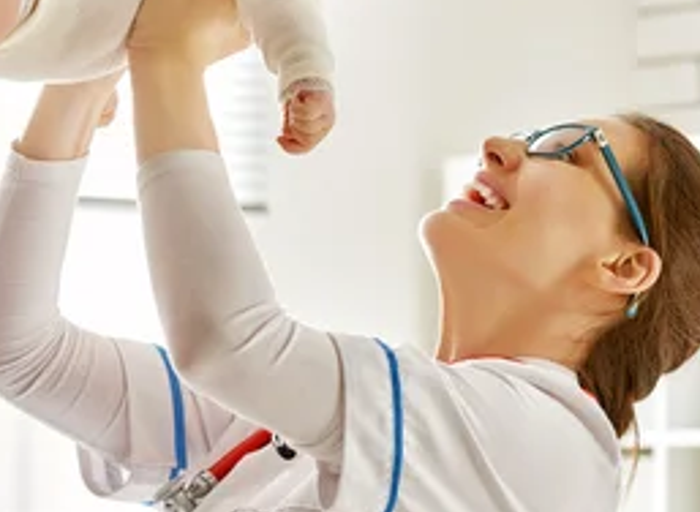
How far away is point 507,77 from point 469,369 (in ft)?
7.30

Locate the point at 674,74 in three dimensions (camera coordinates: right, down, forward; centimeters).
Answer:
(53, -30, 438)

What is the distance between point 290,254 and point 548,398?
183 cm

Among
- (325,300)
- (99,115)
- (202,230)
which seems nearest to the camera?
(202,230)

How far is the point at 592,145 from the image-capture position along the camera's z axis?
222 cm

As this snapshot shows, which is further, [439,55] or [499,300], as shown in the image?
[439,55]

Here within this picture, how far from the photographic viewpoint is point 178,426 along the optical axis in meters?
2.28

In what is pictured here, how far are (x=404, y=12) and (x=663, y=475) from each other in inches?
31.6

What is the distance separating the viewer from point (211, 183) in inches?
74.1

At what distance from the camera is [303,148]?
6.33ft

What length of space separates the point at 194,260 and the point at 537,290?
42 centimetres

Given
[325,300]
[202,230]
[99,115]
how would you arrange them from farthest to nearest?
[325,300], [99,115], [202,230]

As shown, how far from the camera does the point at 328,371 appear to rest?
1.87 metres

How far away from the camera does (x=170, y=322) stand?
1.87m

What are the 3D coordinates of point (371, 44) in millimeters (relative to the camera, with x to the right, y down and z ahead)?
(33, -316, 4001)

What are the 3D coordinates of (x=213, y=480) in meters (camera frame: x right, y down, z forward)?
(-0.11, 0.19, 2.21)

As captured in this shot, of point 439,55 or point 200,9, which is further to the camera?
point 439,55

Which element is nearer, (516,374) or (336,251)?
(516,374)

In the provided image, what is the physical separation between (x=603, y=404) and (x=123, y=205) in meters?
1.54

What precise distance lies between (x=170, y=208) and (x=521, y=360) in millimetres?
383

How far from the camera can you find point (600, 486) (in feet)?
6.74

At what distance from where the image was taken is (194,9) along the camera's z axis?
1.97 metres

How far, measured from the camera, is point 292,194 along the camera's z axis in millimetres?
3864
